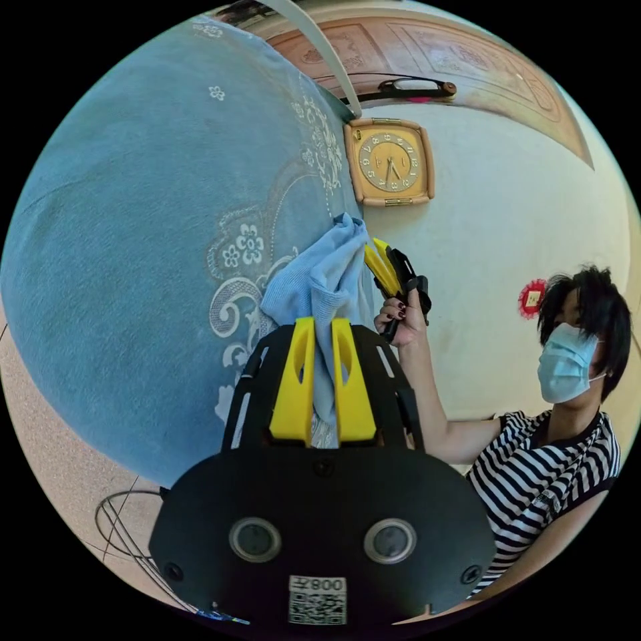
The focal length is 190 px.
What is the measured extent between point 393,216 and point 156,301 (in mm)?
869

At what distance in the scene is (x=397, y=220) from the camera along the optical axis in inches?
27.77

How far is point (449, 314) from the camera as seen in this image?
2.956ft

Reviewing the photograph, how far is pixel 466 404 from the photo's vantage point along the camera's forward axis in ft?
4.457

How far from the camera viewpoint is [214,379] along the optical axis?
0.378 feet

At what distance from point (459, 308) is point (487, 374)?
73.4 cm

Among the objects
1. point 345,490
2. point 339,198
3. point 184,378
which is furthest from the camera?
point 339,198

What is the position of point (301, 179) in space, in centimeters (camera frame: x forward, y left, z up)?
(22.6, 3.2, 21.6)

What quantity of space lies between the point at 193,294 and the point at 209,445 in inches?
4.15

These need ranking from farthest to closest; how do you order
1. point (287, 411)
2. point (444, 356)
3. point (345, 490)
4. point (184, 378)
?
point (444, 356)
point (184, 378)
point (287, 411)
point (345, 490)

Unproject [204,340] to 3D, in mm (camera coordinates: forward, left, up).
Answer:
(109, 79, -10)

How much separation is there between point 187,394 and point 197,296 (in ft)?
0.205

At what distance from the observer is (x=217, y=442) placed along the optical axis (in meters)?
0.110

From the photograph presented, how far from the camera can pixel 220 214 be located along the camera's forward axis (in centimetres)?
11.1

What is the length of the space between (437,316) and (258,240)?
1.049m

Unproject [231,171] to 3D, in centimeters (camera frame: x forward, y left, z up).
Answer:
(11.1, 7.6, 12.7)

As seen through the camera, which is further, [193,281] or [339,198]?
[339,198]

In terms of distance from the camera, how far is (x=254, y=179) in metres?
0.139

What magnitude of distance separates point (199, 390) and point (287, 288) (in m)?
0.113

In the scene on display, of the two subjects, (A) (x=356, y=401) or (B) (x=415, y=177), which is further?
(B) (x=415, y=177)

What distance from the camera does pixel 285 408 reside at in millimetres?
70

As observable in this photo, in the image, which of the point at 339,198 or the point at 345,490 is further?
the point at 339,198

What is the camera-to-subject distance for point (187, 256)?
92mm
